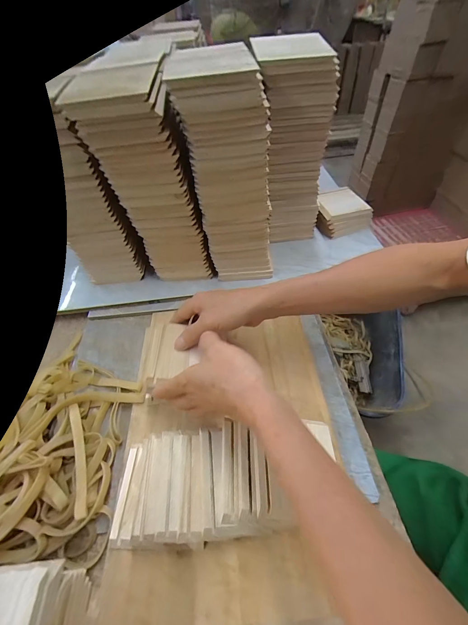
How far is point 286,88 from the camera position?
1.210 feet

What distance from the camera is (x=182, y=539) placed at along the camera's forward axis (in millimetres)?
251

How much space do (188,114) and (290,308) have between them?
24.5cm

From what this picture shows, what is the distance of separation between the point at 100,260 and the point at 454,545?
62.4cm

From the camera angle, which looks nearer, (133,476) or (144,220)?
(133,476)

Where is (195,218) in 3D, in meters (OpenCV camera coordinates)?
(-0.058, -0.143, 0.421)

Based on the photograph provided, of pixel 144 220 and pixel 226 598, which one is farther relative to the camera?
pixel 144 220

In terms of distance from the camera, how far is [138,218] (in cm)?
41.8

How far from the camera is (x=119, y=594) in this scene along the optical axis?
0.26 m

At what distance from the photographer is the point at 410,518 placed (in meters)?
0.37

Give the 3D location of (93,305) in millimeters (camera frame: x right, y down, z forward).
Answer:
(-250, -12, 492)

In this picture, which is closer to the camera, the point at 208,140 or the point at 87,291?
the point at 208,140

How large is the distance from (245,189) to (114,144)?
0.17 m

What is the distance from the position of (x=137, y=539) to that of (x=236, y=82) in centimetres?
45.4

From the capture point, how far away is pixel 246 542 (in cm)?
27.6

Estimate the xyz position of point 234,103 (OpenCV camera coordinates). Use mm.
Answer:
(0, -225, 298)

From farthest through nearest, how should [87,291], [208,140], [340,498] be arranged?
1. [87,291]
2. [208,140]
3. [340,498]

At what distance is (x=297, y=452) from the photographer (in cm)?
19.9

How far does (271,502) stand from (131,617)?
0.519ft

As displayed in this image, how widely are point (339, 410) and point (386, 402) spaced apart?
722mm

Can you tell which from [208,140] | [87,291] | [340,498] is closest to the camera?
[340,498]

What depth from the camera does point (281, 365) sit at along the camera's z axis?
0.40m

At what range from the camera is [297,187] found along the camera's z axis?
0.50m
